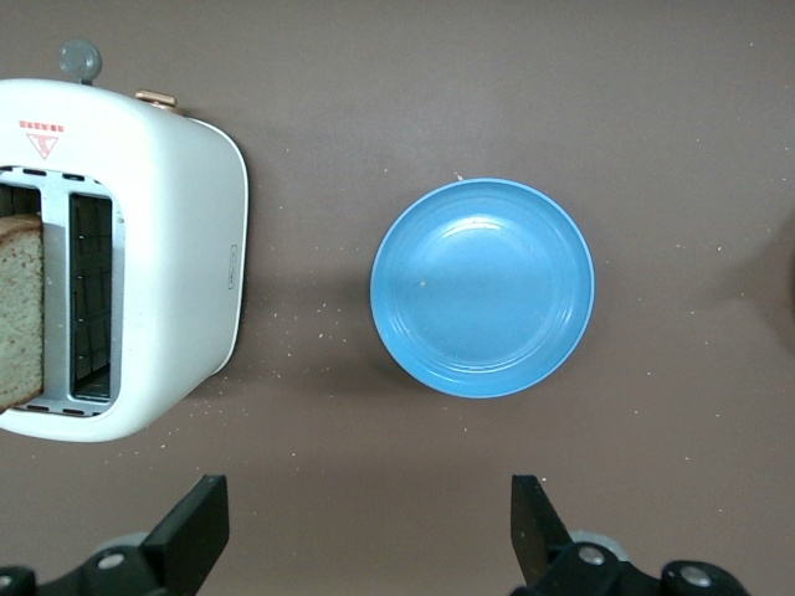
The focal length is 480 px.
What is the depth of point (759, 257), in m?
0.448
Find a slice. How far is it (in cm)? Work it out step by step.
Position in the image: (20, 230)
Edges: (21, 215), (21, 404)
Span in pixels = 404 - 215 = 189 px
True span ~ 11.3 cm
Distance = focal length * true span / span in pixels = 480 * 11.3 / 189 = 28.7 cm
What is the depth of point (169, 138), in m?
0.292
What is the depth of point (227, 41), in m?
0.407
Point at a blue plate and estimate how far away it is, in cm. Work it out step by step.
Position in the image: (481, 282)
Edges: (403, 367), (562, 208)
Span in pixels = sqrt((562 - 403)**2 + (367 - 208)**2) = 225 px
True span ~ 19.9 cm
Distance = focal length * true span / span in pixels = 480 * 19.9 / 225 = 42.5 cm
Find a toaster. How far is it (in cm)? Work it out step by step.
Position in the image: (137, 185)
Edges: (124, 96), (124, 435)
Span in pixels = 435 - 96 = 339 px
True span ~ 20.9 cm
Distance = focal length * true span / span in pixels = 480 * 20.9 / 339 = 29.6 cm
